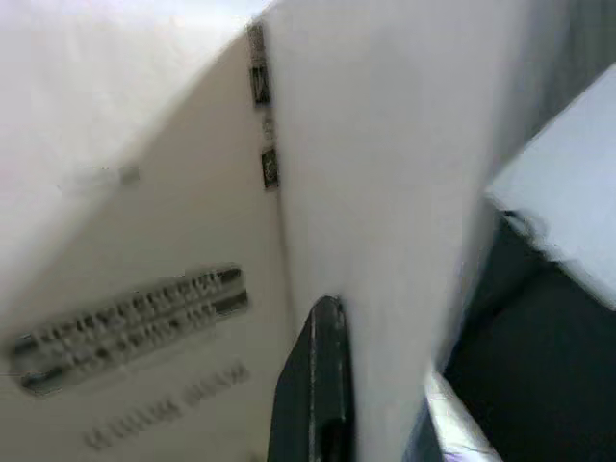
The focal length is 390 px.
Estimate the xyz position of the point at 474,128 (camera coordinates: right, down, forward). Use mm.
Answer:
(24, -15, 58)

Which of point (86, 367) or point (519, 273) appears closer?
point (519, 273)

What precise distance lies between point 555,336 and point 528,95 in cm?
3.4

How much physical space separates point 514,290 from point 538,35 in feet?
0.116

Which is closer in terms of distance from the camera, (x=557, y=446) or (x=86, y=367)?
(x=557, y=446)

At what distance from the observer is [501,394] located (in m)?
0.064

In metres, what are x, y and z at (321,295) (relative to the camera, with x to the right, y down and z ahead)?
(0.003, 0.018, 0.110)

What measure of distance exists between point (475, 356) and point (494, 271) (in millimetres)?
16

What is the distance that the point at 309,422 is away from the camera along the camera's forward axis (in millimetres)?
69

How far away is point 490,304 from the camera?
0.204 ft

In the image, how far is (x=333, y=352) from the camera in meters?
0.079

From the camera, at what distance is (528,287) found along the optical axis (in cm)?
5.8

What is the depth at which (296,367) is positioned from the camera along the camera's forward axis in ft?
0.257

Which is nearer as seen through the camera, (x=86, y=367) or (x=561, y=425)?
(x=561, y=425)

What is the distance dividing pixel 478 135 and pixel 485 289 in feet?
0.078

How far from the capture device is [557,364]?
0.057 metres

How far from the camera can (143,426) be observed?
0.525 ft

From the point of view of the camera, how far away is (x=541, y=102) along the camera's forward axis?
0.053 metres

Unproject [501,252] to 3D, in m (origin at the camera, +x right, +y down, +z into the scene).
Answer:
(0.028, 0.003, 0.058)

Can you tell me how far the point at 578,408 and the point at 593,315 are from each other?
0.046 ft

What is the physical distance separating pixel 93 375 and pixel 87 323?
2.3 cm
